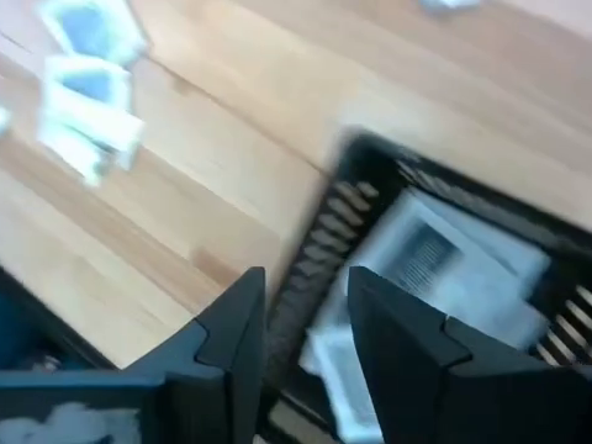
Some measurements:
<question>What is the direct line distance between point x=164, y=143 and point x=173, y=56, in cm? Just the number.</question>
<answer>4.6</answer>
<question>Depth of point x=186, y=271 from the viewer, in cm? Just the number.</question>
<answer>22.6</answer>
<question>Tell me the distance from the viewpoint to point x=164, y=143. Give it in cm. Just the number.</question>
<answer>21.8</answer>
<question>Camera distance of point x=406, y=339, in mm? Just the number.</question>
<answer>73</answer>
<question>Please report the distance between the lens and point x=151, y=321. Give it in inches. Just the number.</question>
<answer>9.5</answer>
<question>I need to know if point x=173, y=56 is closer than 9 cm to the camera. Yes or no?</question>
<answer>No.</answer>
